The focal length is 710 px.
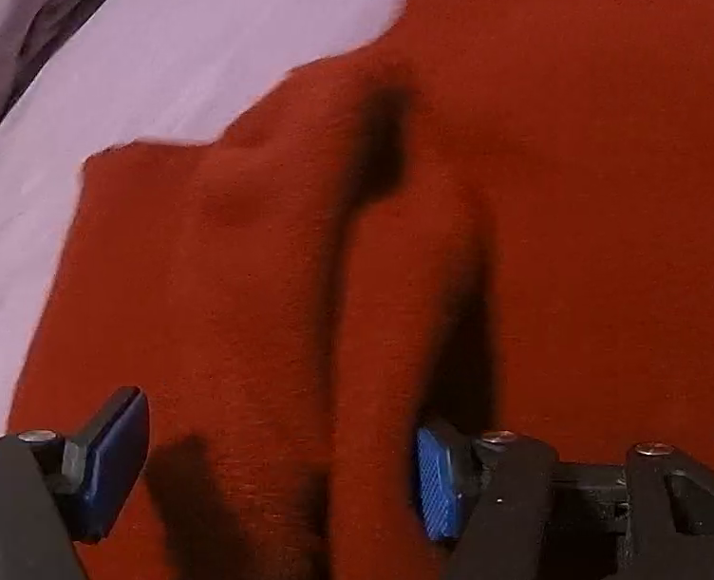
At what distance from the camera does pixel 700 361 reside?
122 millimetres

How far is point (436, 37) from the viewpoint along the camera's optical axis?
18.9 centimetres

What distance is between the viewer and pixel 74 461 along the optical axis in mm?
99

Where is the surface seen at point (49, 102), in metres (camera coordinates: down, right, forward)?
(-0.185, -0.302, 0.637)

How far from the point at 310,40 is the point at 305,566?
0.820ft

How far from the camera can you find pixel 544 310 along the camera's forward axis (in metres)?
0.14

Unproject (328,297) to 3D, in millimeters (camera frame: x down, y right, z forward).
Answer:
(2, -6, 148)

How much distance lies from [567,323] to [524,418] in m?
0.02

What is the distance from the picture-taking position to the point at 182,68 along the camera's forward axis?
0.42 metres

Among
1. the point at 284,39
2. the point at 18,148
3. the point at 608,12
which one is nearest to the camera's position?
the point at 608,12

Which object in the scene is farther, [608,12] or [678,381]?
[608,12]

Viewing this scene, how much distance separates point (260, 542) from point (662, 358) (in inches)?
3.27

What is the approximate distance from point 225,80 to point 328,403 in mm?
267

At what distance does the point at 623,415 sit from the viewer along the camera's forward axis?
0.12 m

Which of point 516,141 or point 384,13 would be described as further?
point 384,13

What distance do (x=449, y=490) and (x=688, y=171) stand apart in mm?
88

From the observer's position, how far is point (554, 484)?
0.09 metres

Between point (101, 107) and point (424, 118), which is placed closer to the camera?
point (424, 118)

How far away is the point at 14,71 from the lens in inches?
30.29

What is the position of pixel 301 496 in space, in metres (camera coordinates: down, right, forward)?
(0.040, -0.010, 0.133)

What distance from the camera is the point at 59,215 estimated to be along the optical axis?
467 millimetres

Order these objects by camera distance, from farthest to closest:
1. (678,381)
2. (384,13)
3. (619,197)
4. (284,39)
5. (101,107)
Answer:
(101,107)
(284,39)
(384,13)
(619,197)
(678,381)
